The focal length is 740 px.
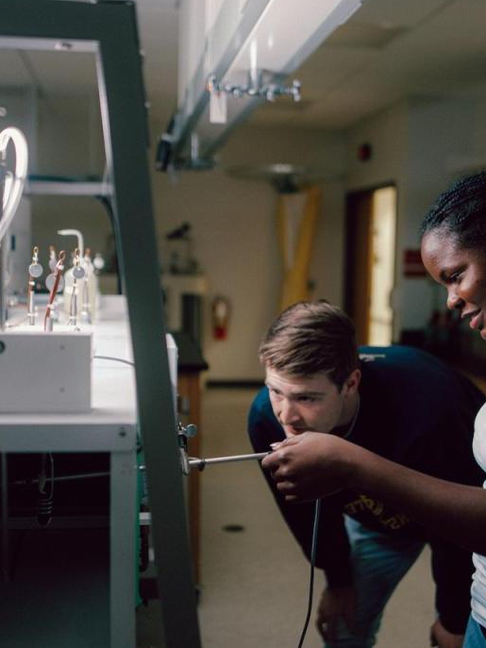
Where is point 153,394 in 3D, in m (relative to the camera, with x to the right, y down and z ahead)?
(-0.09, 0.07, 0.78)

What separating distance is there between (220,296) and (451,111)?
267cm

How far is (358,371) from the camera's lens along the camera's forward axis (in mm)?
1474

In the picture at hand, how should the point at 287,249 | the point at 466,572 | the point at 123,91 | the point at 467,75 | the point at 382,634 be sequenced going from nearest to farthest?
the point at 123,91
the point at 466,572
the point at 382,634
the point at 467,75
the point at 287,249

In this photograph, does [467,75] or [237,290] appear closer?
[467,75]

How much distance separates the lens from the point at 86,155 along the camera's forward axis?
6611mm

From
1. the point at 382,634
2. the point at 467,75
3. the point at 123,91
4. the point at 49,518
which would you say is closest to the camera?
the point at 123,91

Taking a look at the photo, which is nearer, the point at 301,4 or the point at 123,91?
the point at 123,91

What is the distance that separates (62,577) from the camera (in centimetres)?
111

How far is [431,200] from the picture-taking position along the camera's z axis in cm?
539

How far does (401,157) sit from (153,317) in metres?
5.14

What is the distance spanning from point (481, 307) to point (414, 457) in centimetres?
51

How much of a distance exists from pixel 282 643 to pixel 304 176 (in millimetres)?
5111

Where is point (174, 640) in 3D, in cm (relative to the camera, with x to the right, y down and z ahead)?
(-7, 34, 78)

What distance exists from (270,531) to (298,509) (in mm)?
1950

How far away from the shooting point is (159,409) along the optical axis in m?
0.78

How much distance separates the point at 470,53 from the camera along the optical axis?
425 centimetres

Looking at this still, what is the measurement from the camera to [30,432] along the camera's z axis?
848mm

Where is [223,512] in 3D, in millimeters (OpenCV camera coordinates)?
(-100, 956, 3718)

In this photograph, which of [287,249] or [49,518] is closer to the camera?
[49,518]

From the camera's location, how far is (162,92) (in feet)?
18.5

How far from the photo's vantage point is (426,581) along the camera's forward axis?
2.97 metres

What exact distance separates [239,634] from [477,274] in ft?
6.12
